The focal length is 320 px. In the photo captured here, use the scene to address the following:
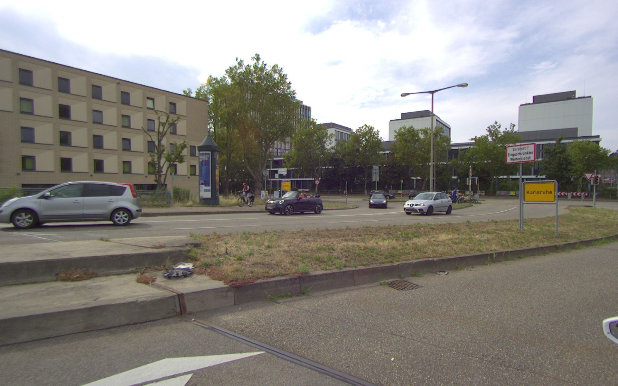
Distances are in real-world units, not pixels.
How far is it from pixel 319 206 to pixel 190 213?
7.93 metres

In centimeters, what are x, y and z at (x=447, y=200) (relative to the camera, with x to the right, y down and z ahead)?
(902, 31, 2094)

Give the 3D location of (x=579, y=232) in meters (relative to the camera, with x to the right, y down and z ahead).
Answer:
(9.06, 1.20, 10.71)

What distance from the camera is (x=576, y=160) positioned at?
5018cm

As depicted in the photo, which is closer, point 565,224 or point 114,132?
point 565,224

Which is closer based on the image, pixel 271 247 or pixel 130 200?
pixel 271 247

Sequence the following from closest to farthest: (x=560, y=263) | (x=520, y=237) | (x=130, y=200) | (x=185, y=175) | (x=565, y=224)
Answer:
1. (x=560, y=263)
2. (x=520, y=237)
3. (x=130, y=200)
4. (x=565, y=224)
5. (x=185, y=175)

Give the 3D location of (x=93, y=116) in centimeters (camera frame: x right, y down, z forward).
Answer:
(-2857, -990, 4151)

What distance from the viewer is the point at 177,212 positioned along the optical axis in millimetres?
17113

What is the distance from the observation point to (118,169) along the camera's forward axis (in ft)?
128

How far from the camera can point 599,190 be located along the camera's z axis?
1934 inches

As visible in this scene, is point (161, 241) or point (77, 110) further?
point (77, 110)

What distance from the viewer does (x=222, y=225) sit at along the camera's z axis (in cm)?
1020

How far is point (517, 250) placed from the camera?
7.83 m

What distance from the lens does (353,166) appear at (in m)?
71.2

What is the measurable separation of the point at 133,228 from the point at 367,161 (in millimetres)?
64421

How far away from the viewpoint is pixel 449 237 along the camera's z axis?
8.10 m

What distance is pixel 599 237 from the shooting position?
10.7 m

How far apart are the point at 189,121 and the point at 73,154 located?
50.7 feet

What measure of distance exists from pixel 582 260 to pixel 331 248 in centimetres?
576

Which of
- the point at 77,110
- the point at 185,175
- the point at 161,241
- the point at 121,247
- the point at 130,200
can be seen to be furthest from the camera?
the point at 185,175

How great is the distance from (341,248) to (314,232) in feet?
4.95

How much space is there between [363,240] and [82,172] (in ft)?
130
